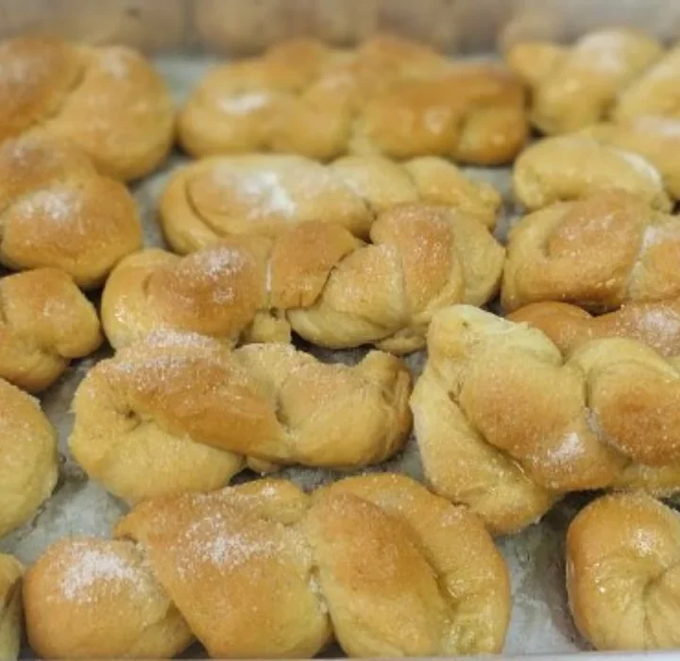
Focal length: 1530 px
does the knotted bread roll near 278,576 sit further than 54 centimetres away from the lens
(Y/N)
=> N
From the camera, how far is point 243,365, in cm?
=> 47.6
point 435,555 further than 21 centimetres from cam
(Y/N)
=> Y
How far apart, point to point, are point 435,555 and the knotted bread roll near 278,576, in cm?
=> 4.7
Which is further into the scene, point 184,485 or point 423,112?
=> point 423,112
